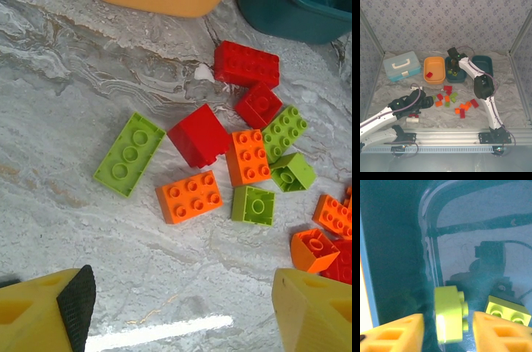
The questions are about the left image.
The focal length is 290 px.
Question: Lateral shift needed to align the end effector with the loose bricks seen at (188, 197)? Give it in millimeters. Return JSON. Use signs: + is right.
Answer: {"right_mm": 6}

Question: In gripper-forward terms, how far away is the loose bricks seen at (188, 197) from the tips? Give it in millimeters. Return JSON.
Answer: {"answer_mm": 135}

